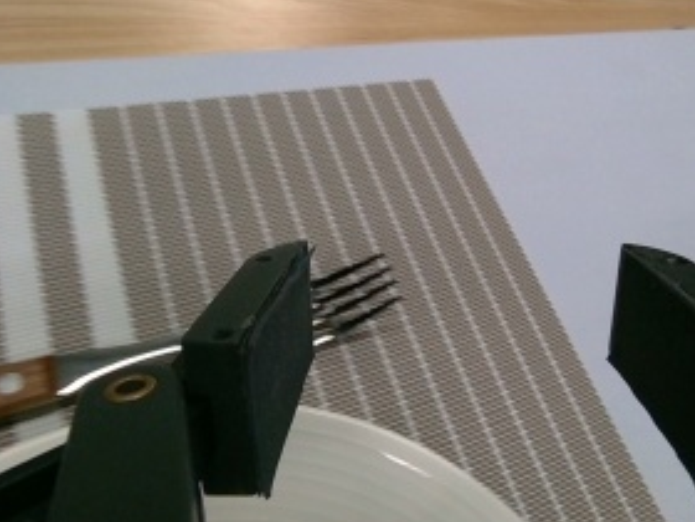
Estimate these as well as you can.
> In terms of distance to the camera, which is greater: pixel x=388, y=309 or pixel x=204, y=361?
Pixel x=388, y=309.
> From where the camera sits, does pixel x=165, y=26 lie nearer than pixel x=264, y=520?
No.
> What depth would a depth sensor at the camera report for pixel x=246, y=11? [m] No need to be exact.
0.29 metres.
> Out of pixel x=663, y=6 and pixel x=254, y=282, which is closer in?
Pixel x=254, y=282.
